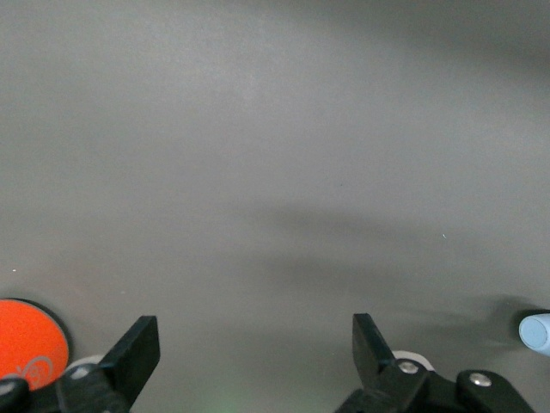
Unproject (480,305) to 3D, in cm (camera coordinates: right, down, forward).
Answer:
(35.2, 16.4, 57.3)

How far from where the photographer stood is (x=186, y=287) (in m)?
0.57

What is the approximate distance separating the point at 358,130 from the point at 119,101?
1.195 feet

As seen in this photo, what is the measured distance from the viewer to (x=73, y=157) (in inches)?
20.41

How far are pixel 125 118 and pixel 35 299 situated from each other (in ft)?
1.19

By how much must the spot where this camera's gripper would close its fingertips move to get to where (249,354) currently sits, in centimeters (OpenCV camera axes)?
(-4.0, 19.9, 43.6)

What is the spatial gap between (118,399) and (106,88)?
515 millimetres

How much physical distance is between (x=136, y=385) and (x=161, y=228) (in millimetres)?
443

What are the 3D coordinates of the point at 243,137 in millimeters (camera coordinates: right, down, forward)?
(-52, -111, 509)

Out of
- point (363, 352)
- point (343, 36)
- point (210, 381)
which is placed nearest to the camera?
point (363, 352)

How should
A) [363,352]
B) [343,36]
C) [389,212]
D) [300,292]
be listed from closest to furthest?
[363,352], [343,36], [389,212], [300,292]

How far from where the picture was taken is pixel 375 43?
1.562 feet

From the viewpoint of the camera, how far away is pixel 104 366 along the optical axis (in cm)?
11.5

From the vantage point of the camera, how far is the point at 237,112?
1.640 feet

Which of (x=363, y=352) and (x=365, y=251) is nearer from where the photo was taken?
(x=363, y=352)

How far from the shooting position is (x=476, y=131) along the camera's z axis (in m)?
0.50

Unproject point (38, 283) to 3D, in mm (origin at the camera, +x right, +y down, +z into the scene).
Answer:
(-414, 127, 571)

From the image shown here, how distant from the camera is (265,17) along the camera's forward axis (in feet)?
1.54

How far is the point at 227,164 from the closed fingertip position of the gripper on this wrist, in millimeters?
385

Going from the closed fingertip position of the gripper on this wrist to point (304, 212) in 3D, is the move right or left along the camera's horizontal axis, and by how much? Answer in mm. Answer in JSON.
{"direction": "right", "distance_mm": 54}

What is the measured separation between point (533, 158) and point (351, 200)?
287 millimetres

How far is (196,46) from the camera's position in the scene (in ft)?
1.57

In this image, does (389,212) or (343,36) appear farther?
(389,212)

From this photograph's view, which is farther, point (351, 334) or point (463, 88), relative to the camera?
point (351, 334)

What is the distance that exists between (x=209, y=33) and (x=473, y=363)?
0.71m

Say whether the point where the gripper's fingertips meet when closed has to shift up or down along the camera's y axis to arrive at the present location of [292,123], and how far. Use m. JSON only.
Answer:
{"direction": "up", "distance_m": 0.193}

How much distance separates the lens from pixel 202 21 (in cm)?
47.1
